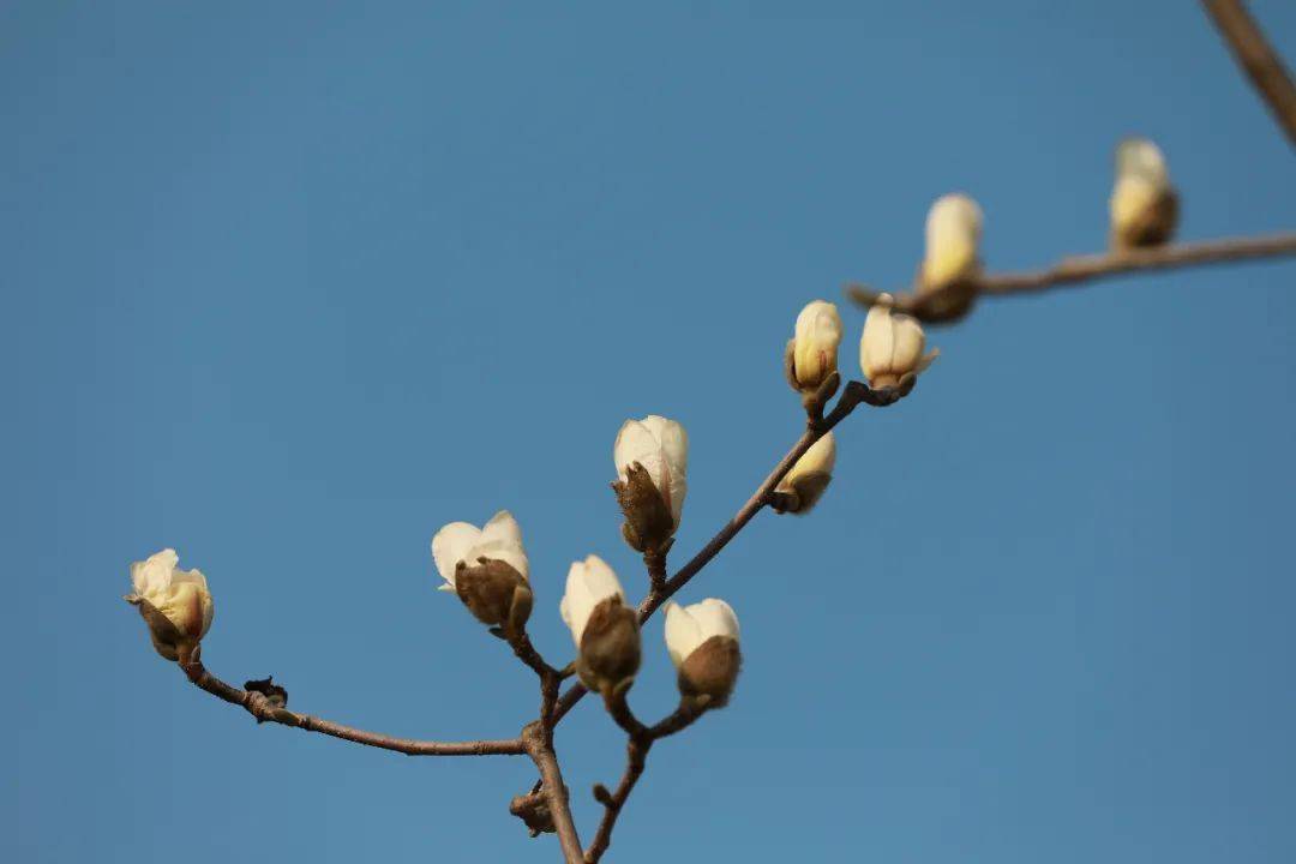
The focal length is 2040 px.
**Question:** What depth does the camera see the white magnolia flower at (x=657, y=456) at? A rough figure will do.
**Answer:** 25 in

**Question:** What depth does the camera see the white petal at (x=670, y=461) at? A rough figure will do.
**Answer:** 25 in

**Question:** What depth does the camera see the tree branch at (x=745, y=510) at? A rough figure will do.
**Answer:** 25 in

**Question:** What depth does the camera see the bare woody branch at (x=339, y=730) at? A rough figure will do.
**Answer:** 25 in

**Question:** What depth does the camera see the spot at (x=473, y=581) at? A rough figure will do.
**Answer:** 24 in

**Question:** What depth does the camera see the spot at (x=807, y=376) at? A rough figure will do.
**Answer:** 26 in

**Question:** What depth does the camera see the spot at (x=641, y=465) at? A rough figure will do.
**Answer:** 25 in

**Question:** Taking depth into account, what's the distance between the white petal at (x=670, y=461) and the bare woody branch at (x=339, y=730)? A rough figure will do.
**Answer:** 5 in

